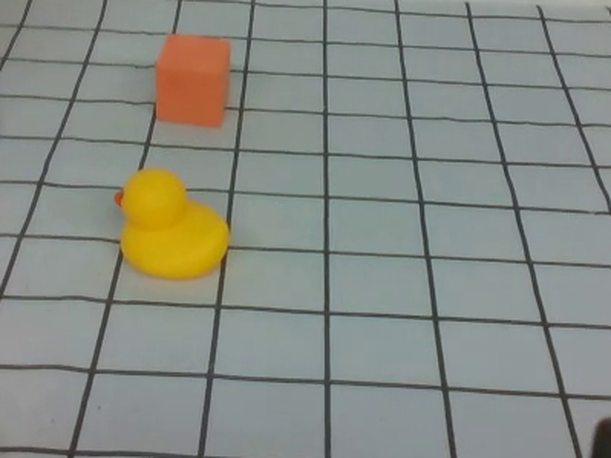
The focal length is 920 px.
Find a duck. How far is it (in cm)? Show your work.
Pixel: (173, 239)
Endpoints: (120, 190), (209, 272)
Span in pixels = √((209 − 120)² + (272 − 190)²) = 121 px
Physical span ≈ 5.2 cm
Distance from the camera = focal length × physical span / span in pixels = 920 × 5.2 / 121 = 39.5 cm
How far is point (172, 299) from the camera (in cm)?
39.2
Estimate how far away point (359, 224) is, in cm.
43.4
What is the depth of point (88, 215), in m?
0.430
